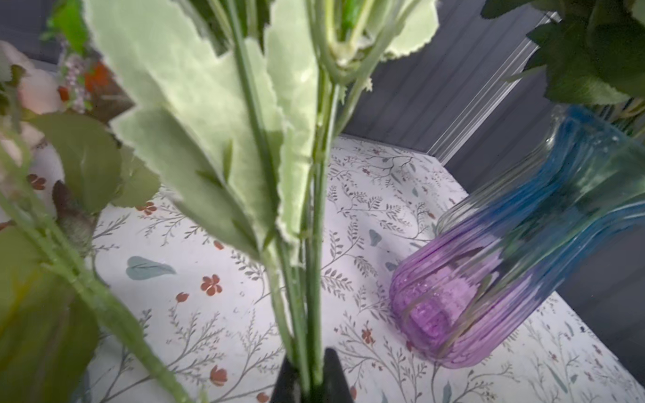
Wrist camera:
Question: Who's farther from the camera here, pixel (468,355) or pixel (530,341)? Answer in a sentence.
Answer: Pixel (530,341) is further.

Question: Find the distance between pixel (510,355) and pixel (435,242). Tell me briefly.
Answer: Just about 191 mm.

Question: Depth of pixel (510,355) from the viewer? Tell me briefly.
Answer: Depth: 383 mm.

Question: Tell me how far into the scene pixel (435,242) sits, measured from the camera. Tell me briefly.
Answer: 300 mm, roughly.

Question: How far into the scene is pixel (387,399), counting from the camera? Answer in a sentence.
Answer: It's 256 mm away.

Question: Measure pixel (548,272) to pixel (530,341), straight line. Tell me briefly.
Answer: About 238 mm, straight-line.

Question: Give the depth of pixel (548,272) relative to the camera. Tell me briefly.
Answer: Roughly 245 mm from the viewpoint.

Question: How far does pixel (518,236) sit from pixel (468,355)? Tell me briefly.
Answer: About 115 mm.

